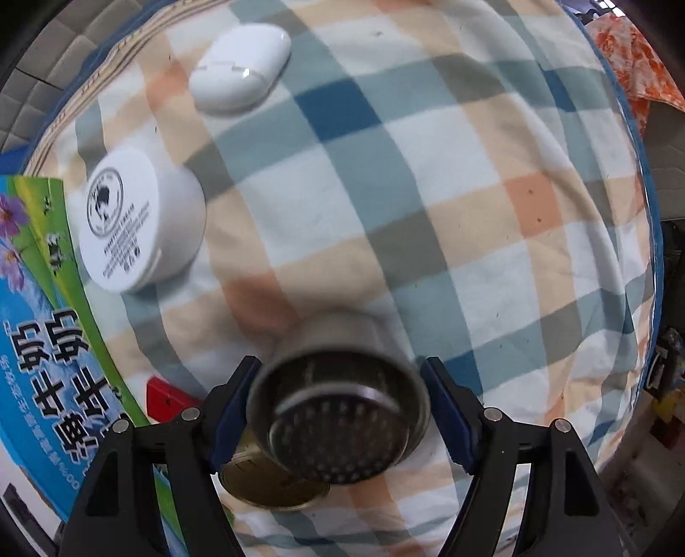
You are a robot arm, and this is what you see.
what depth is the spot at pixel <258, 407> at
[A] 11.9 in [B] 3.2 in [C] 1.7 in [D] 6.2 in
B
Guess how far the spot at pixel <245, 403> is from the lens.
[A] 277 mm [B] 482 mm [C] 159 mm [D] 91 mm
D
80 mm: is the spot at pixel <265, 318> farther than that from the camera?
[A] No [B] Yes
B
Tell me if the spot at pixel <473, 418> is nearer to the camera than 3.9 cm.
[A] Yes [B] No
B
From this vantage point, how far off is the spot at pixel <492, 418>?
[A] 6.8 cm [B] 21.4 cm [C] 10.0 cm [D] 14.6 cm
A
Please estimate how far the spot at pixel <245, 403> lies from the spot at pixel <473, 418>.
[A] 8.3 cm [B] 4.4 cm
A
